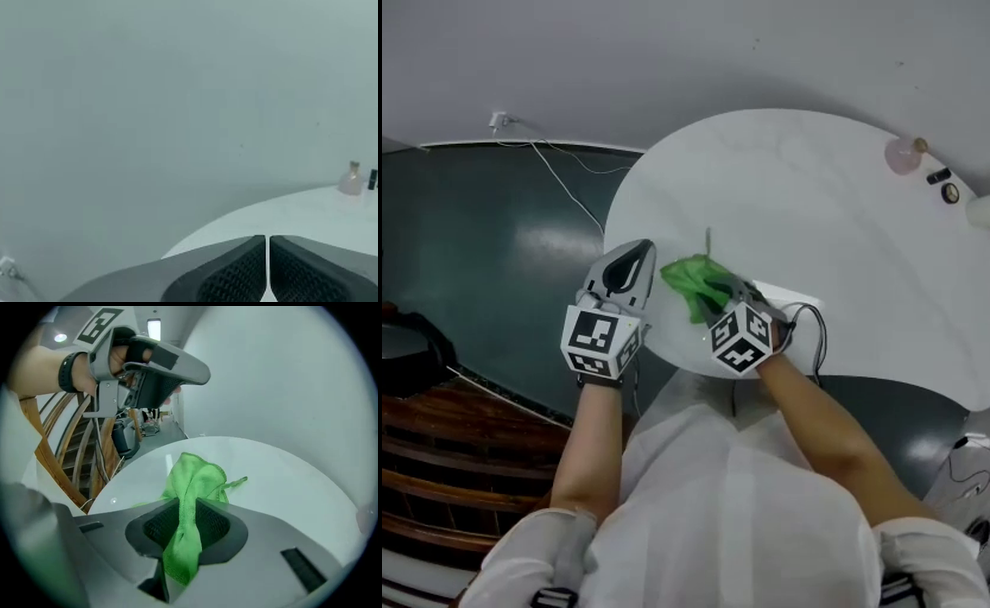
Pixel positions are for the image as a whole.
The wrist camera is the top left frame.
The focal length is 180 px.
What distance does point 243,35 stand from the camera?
43.4cm

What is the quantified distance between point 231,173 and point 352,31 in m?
0.641

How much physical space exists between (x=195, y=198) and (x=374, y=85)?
737 millimetres

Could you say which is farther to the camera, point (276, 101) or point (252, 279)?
point (276, 101)

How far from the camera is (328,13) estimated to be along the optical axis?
38.6 centimetres

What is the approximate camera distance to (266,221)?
0.367m

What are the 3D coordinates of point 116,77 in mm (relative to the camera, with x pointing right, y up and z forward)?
(-194, 183, 481)

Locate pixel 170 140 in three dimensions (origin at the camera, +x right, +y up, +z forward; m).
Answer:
(-0.049, 0.027, 0.500)

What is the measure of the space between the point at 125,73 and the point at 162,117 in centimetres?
15.0

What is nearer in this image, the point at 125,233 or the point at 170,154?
the point at 170,154

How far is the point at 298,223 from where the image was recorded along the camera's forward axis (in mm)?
336

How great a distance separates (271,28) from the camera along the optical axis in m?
0.421

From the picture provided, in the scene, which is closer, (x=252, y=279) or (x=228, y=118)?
(x=252, y=279)

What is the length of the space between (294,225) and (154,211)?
374mm

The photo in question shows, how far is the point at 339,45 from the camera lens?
0.402m

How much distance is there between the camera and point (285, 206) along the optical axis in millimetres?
412

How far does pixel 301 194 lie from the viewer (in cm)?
46.6

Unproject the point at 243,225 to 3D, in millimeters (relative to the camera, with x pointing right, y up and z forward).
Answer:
(106, -161, 365)

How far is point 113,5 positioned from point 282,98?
53.5cm

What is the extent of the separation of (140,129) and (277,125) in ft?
1.206

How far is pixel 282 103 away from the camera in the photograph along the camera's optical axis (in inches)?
18.08
